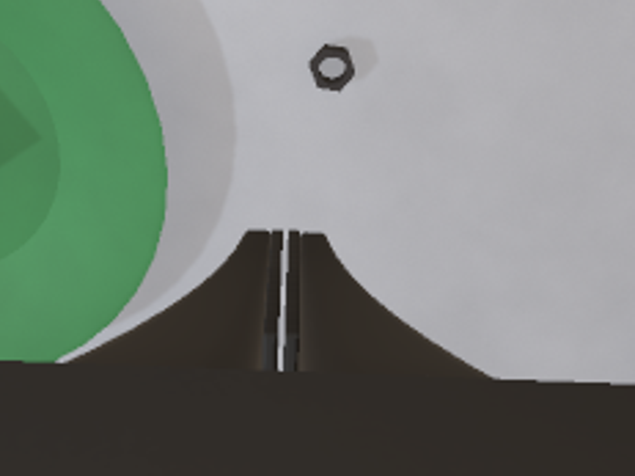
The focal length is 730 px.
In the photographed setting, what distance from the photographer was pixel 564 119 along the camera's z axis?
24.4 centimetres

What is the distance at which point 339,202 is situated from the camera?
0.851 ft

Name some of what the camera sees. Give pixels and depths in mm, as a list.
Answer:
- nut (331, 81): 234 mm

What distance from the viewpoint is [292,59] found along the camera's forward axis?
23.4 centimetres

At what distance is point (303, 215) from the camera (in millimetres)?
262

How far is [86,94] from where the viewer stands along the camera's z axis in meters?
0.229
